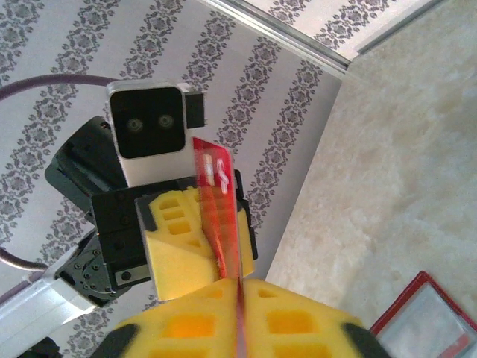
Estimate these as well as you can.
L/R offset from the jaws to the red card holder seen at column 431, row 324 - 19.3 centimeters right
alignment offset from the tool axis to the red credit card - 0.6 centimeters left, then 1.8 centimeters up
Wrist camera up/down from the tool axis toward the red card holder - Down
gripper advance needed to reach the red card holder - 12.9 centimeters
